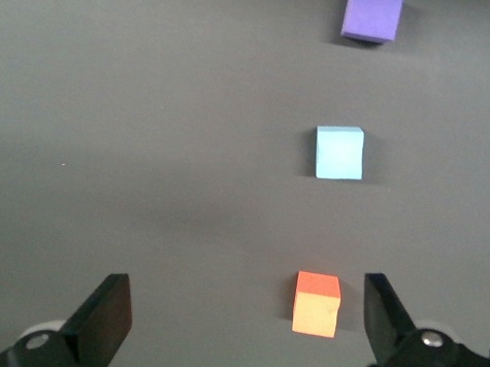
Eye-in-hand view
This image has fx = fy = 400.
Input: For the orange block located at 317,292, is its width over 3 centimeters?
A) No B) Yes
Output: B
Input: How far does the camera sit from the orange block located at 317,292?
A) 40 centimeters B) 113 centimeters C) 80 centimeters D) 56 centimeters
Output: D
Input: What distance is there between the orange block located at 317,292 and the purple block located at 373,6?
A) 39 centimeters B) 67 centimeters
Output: A
